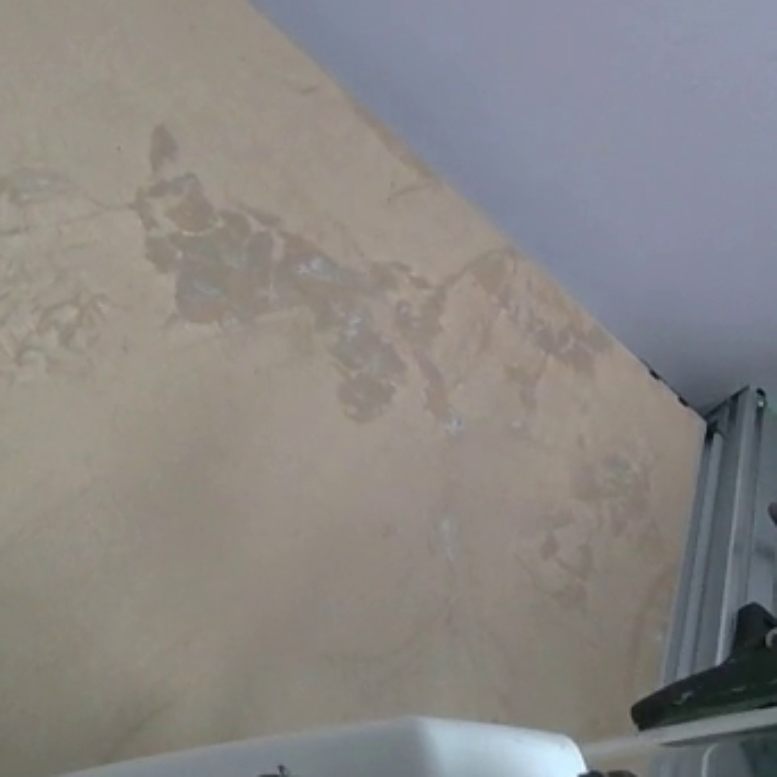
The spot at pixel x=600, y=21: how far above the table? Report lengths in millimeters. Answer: around 113mm
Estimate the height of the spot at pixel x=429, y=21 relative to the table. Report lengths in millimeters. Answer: around 43mm
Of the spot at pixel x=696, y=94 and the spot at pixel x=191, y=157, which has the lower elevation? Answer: the spot at pixel x=191, y=157
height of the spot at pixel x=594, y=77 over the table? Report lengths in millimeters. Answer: around 87mm
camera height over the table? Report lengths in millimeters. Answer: around 273mm
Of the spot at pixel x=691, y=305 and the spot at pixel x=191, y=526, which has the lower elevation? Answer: the spot at pixel x=191, y=526
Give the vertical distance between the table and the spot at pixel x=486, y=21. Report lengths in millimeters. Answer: around 67mm
